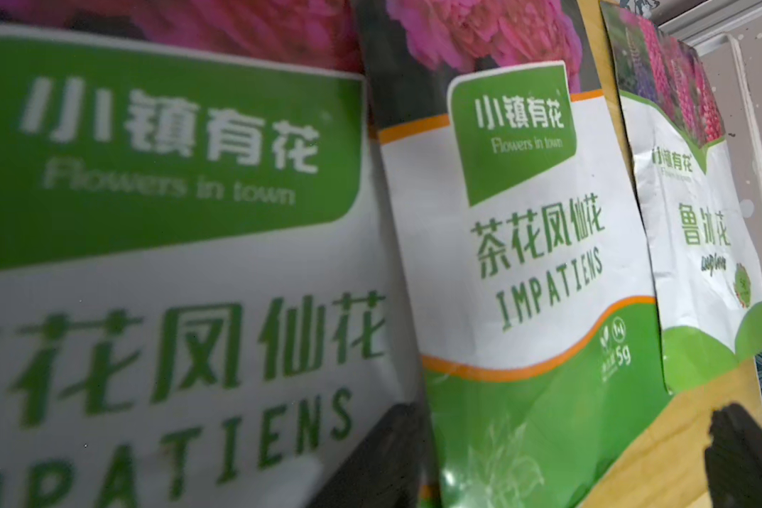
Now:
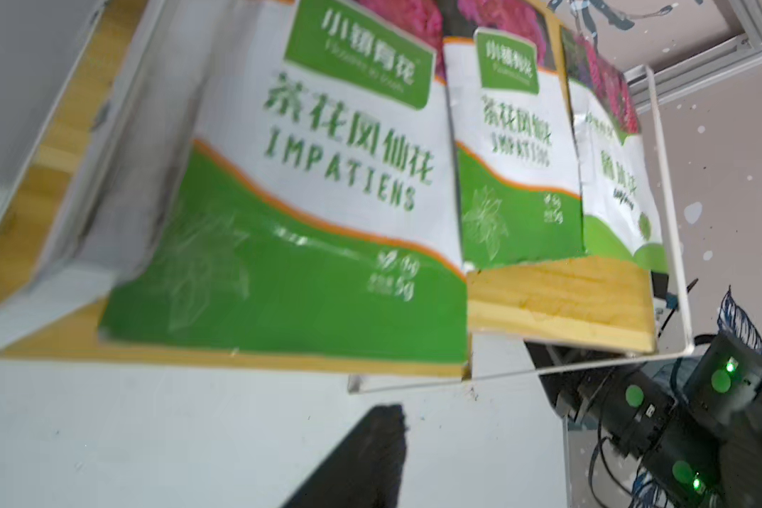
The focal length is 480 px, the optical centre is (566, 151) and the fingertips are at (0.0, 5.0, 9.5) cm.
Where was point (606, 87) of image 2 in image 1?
[674, 85]
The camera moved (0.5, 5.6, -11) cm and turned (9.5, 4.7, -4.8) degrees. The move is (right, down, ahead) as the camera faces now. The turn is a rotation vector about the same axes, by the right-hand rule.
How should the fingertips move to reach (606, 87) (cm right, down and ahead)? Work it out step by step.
Match in image 1: (674, 85)
Lens distortion: small
With the camera's turn undone = (674, 85) rotated by (-9.5, -4.7, 4.8) degrees = (634, 173)
Shift in y = 173 - 87 = 86 px
Pixels from centre = 173 - 151 = 22 px
Depth = (focal length × move down - pixels from centre × move ahead) / shift = (480 × 5.6 - 22 × (-11)) / 86 = (2688 - (-242)) / 86 = 2930 / 86 = 34.1 cm
Right of the camera ≈ 2.8 cm
Down from the camera ≈ -4.3 cm
Offset = (right, down, depth) - fingertips = (2.8, -4.3, 34.1) - (0.0, 5.0, 9.5) = (2.8, -9.3, 24.6) cm
Between the fingers? no
